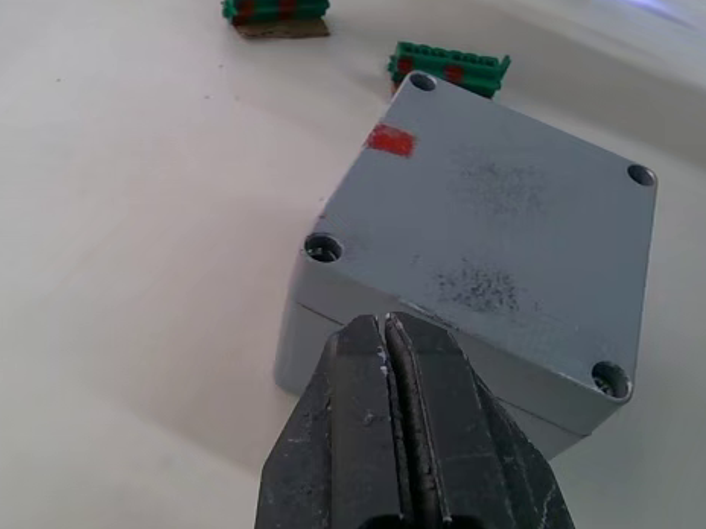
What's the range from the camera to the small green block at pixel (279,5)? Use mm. The depth is 242 millimeters.
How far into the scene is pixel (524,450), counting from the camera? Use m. 0.067 meters from the camera.
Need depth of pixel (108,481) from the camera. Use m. That's 0.127 meters.
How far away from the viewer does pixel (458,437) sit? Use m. Roughly 0.065 meters from the viewpoint.
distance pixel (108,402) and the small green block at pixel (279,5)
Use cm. Best guess: 17.3 centimeters.
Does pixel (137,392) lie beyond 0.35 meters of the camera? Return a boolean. False
